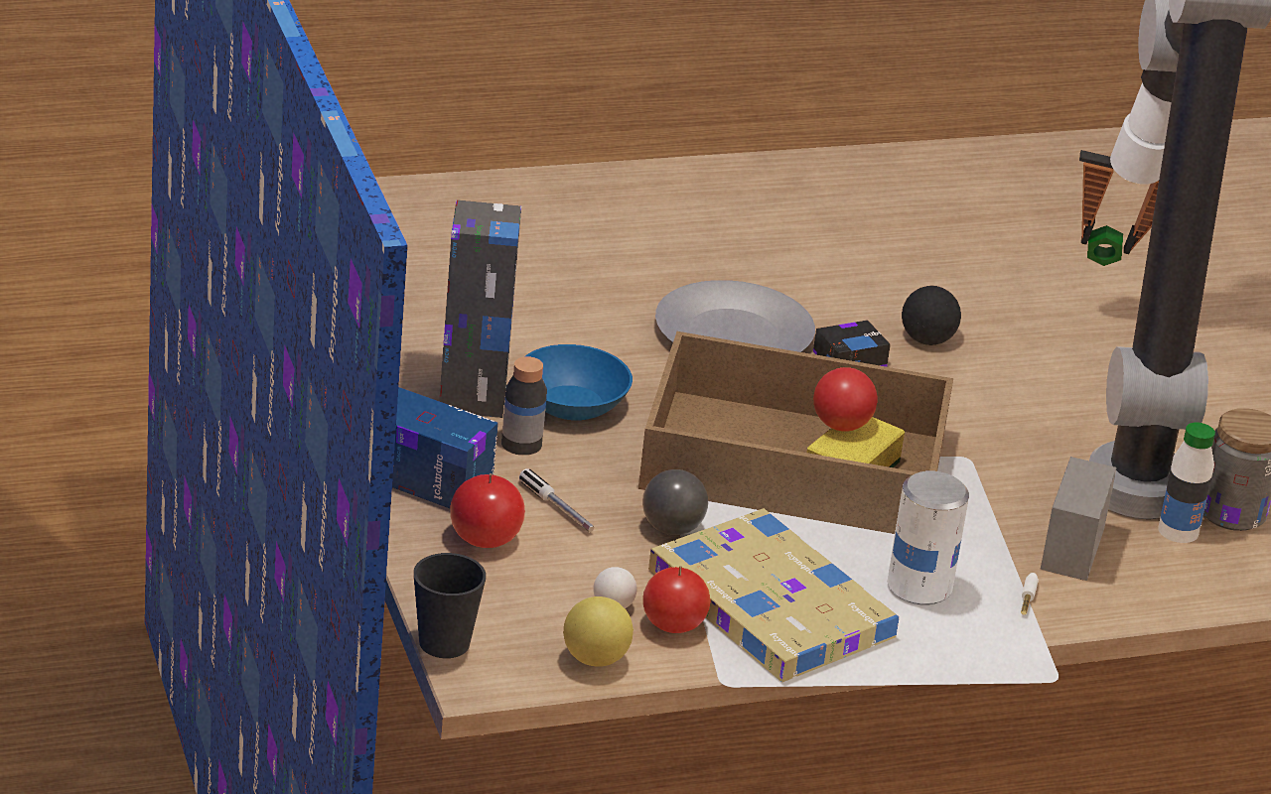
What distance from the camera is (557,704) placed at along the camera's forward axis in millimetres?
3120

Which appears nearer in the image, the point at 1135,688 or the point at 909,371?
the point at 909,371

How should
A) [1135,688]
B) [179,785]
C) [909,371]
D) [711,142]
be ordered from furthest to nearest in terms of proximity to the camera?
[711,142] > [1135,688] > [179,785] > [909,371]

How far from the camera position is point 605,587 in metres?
3.225

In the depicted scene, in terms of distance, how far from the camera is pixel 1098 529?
3.355 metres

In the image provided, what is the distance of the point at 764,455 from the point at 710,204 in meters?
0.644

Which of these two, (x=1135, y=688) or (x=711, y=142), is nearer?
(x=1135, y=688)

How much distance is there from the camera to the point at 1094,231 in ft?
12.253

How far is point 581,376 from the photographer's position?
11.763 feet

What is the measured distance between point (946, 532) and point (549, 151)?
7.289 ft

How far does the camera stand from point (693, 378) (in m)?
3.580

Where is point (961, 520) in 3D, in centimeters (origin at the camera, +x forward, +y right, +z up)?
(326.3, 32.1, -12.2)

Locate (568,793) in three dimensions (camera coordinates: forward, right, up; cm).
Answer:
(400.1, -8.1, -47.8)

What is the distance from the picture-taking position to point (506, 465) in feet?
11.309

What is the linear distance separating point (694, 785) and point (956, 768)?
33.5 cm

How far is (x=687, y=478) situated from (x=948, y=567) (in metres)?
0.277

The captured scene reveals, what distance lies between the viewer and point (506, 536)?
3.293 m

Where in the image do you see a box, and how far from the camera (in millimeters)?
(480, 307), 3450 millimeters
